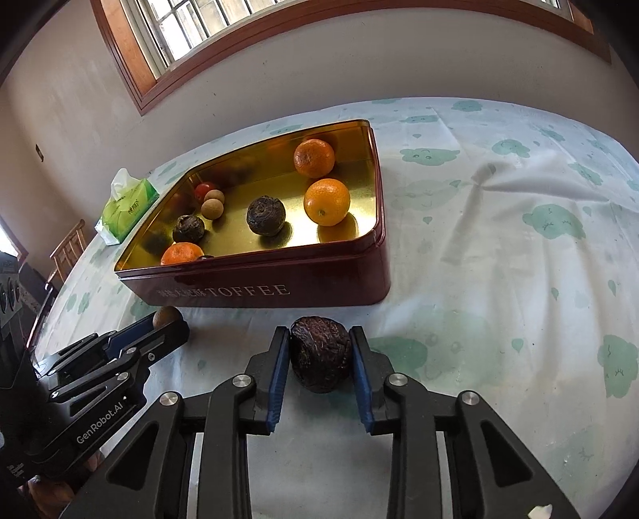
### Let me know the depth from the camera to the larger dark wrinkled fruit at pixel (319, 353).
Estimated at 4.0 inches.

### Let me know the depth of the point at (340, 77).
Estimated at 17.8 inches.

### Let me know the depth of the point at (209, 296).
Estimated at 6.3 inches.

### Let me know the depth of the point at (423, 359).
Estimated at 4.4 inches.

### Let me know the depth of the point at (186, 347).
Estimated at 6.2 inches.

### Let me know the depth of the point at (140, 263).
Estimated at 8.2 inches.

